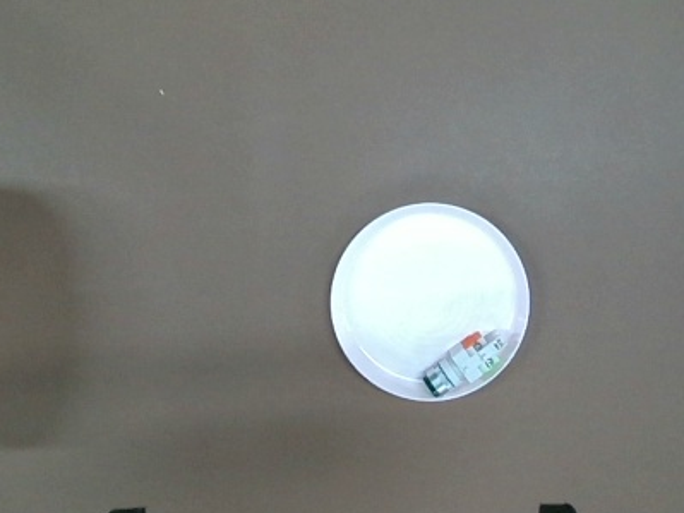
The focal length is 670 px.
Question: What depth does the camera see the plate @ [410, 283] at?
Answer: 62.6 cm.

Question: Please give distance of the point at [554, 234] from the plate @ [410, 283].
Answer: 14.4 cm

Question: Distance between the point at [659, 177] and the point at [222, 28] please
Answer: They're about 43.5 cm apart.

